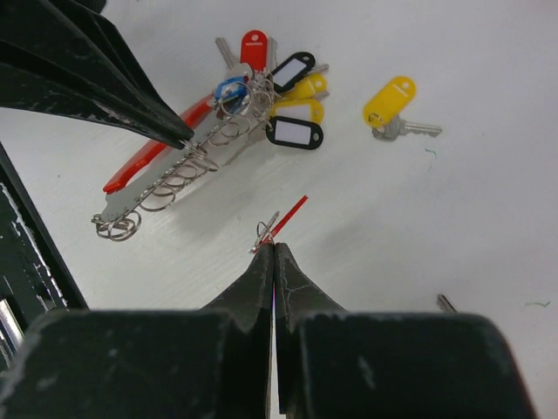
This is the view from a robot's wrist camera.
If you walked around to the far side and faced the camera, would the yellow-tagged key at pixel x=390, y=100 be on your left or right relative to the red-tagged key at pixel x=255, y=41? Answer: Left
Which of the two gets the larger horizontal pixel coordinate, the yellow-tagged key at pixel x=390, y=100 or the red-tagged key at pixel x=255, y=41? Answer: The yellow-tagged key
